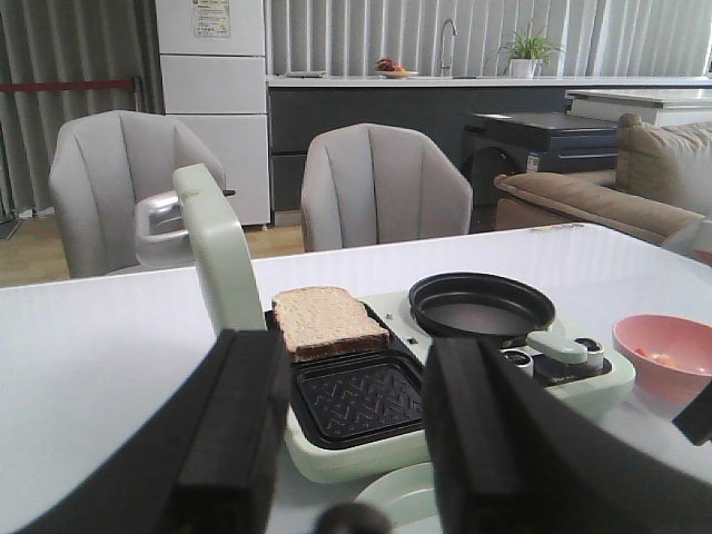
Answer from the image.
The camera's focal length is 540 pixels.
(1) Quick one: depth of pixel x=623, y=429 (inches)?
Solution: 21.4
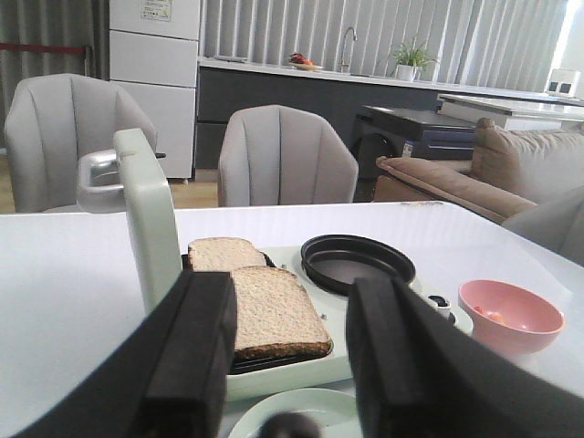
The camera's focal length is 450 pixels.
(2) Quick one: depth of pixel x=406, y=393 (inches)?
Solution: 3.0
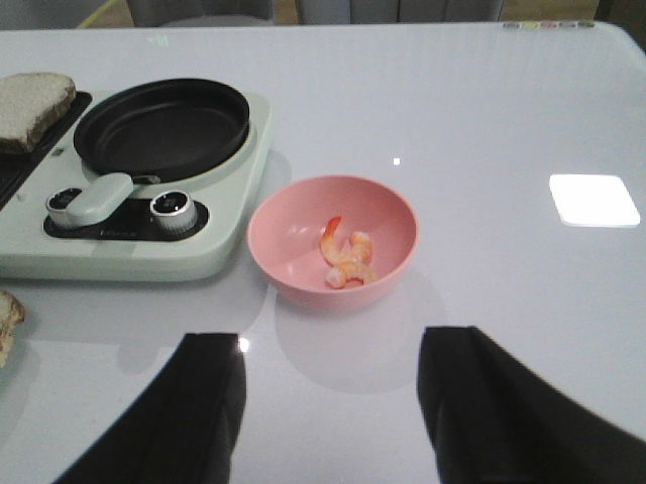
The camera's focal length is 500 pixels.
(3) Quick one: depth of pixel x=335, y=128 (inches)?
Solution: 23.1
